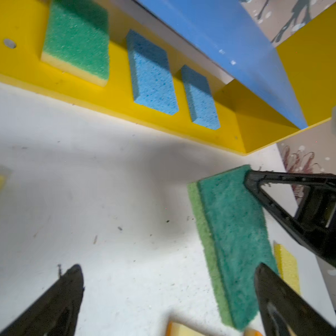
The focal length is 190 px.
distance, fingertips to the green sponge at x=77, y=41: 0.24 m
